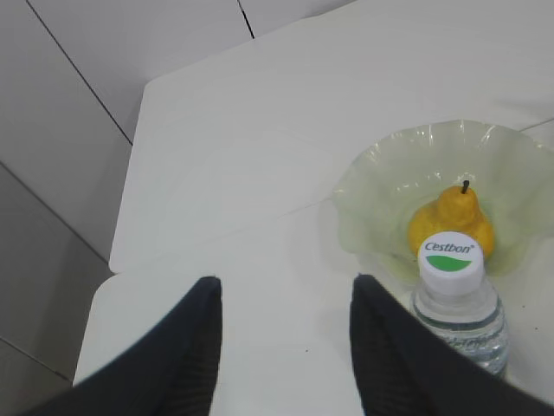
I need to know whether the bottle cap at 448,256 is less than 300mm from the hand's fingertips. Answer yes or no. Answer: yes
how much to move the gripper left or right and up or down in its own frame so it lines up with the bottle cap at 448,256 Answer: right: 87mm, down: 38mm
